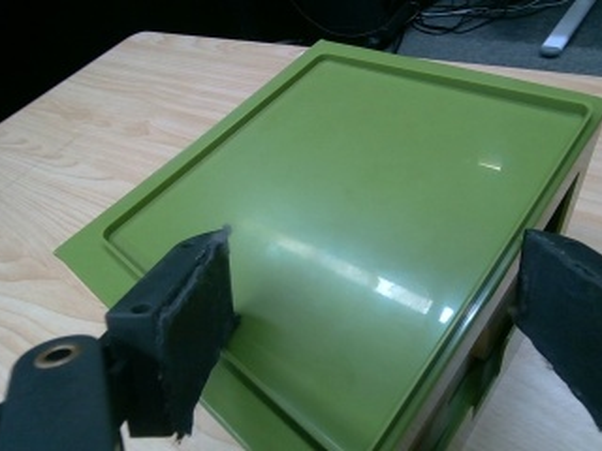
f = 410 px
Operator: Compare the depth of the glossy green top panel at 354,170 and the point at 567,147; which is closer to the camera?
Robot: the point at 567,147
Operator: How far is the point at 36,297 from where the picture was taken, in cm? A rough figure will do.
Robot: About 32 cm from the camera.
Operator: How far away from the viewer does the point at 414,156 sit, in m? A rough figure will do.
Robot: That's 0.15 m.
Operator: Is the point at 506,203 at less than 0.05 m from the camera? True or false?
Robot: False
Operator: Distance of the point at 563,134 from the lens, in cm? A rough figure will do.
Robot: I'd estimate 14 cm.
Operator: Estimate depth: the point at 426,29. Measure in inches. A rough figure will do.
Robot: The depth is 61 in.
